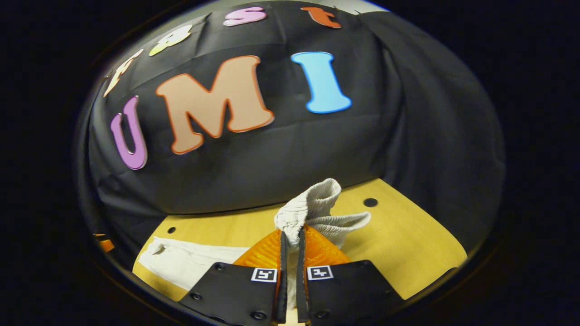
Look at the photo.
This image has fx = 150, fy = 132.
Q: Estimate the distance that separates the surface at (329, 135) and the surface at (216, 257).
(1) 55.5 cm
(2) 121.7 cm
(3) 82.2 cm
A: (1) 55.5 cm
Q: I want to know how far the surface at (372, 257) is from the camera.
(1) 13.2 cm
(2) 7.1 cm
(3) 24.4 cm
(4) 45.4 cm
A: (3) 24.4 cm
Q: Camera-to-surface at (216, 257) range?
(1) 14.3 cm
(2) 31.0 cm
(3) 67.5 cm
(4) 6.5 cm
A: (2) 31.0 cm
Q: Let me know the depth of the surface at (372, 81).
(1) 23.7 cm
(2) 39.4 cm
A: (2) 39.4 cm
